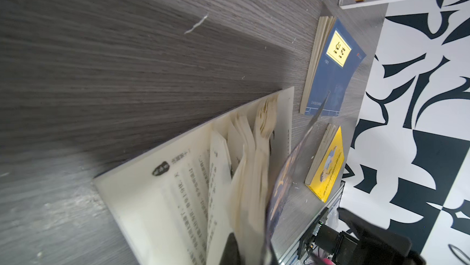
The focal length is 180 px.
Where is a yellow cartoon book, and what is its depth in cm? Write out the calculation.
Position in the image: (328, 161)
Opposite edges: (314, 193), (341, 131)
Size in the image = √((341 − 314)² + (193 − 131)²) = 68 px
Actual size ≈ 15.2 cm
Depth = focal length × actual size / size in the image = 180 × 15.2 / 68 = 40.2 cm
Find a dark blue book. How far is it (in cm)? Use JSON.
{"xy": [342, 55], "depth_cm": 31.7}
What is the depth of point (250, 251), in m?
0.077
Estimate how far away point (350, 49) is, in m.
0.325
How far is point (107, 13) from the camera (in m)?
0.094
